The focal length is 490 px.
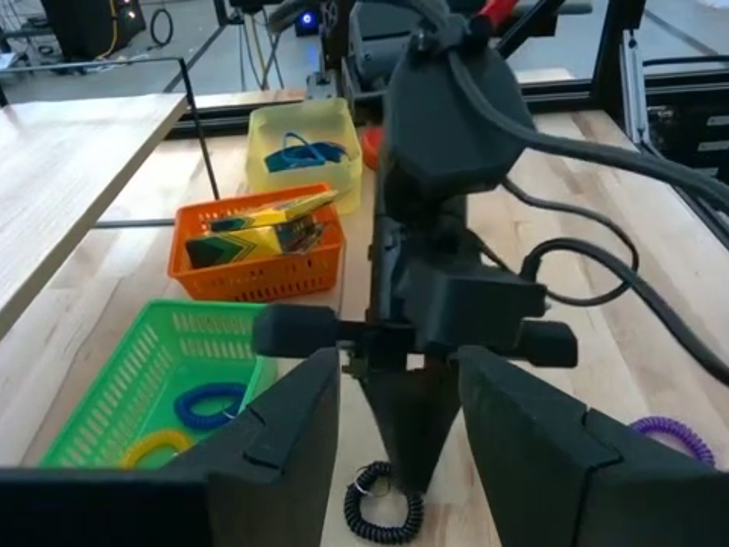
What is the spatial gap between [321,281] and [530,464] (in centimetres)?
38.9

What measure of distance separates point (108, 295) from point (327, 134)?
0.356 metres

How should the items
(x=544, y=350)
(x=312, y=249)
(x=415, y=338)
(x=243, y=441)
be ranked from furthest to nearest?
1. (x=312, y=249)
2. (x=544, y=350)
3. (x=415, y=338)
4. (x=243, y=441)

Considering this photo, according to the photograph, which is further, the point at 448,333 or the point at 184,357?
the point at 184,357

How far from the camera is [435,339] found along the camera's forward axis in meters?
0.226

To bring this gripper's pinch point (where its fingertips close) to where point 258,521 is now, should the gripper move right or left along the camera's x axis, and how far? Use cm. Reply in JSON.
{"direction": "left", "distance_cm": 1.9}

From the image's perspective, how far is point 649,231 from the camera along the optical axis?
499 mm

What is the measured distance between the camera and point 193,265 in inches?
17.20

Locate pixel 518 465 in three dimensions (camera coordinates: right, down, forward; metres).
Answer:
(0.024, 0.030, 0.078)

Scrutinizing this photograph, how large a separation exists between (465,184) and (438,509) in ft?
0.667

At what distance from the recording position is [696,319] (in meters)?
0.405

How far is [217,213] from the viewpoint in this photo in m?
0.489

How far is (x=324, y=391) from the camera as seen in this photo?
8.1 cm

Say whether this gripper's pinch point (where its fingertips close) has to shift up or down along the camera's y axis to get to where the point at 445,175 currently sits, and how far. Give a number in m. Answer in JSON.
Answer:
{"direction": "up", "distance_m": 0.063}

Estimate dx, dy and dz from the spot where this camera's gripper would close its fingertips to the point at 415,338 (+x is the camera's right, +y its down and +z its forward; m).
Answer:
(0.018, 0.014, 0.153)

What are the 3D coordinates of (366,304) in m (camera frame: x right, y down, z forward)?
(0.002, 0.028, 0.448)

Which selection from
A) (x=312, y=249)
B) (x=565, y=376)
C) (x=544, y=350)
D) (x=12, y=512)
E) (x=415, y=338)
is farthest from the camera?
(x=312, y=249)

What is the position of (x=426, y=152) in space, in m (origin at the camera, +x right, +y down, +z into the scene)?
(0.027, -0.052, 0.214)

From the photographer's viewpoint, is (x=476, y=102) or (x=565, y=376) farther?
(x=565, y=376)

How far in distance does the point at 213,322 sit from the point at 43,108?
0.308 metres

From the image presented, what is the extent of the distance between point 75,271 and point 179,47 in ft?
12.099

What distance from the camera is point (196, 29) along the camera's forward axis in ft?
12.967

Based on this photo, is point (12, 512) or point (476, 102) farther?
point (476, 102)

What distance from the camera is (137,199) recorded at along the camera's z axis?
2.043 feet

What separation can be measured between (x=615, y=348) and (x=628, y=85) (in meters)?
0.447

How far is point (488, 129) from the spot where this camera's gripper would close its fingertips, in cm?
13.8

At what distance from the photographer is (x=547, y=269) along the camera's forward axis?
1.526 feet
